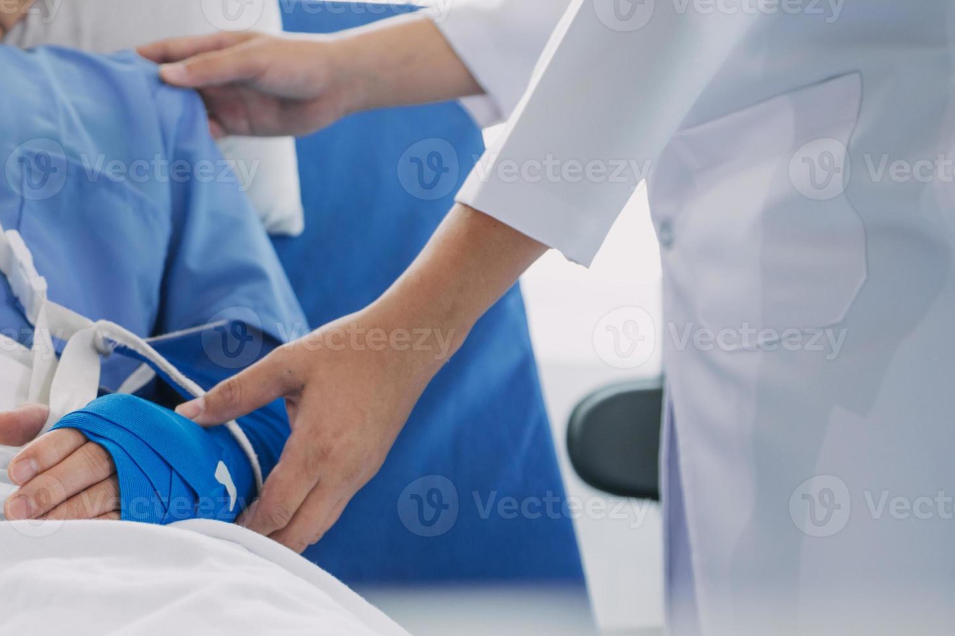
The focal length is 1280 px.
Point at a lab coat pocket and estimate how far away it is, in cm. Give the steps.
Position in the image: (764, 213)
Endpoints: (735, 328), (798, 88)
Span in pixels = √((798 − 735)² + (328 − 88)²) = 248 px
True span ≈ 17.5 cm
Depth = focal length × true span ÷ span in pixels = 1280 × 17.5 ÷ 248 = 90.3 cm
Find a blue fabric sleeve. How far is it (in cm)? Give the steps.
Position in the image: (215, 235)
Endpoints: (169, 87), (279, 339)
Span in pixels = √((279 − 169)² + (339 − 87)²) = 275 px
True span ≈ 22.6 cm
Depth = focal length × true span ÷ span in pixels = 1280 × 22.6 ÷ 275 = 105.2 cm
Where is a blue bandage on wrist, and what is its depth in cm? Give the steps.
Position in the image: (167, 460)
Endpoints: (73, 412), (245, 504)
Span in pixels = √((245 − 73)² + (504 − 412)²) = 195 px
True span ≈ 12.1 cm
Depth = focal length × true span ÷ span in pixels = 1280 × 12.1 ÷ 195 = 79.4 cm
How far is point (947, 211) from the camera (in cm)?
81.8
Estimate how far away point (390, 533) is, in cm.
116.8
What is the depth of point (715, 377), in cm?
95.8
